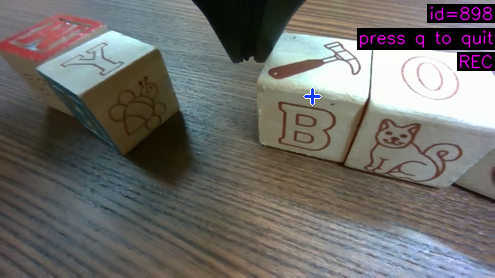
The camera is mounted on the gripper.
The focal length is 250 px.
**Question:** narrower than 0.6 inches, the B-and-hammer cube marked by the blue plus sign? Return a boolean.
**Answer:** False

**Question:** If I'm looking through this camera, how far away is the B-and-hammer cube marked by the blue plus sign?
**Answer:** 2.8 inches

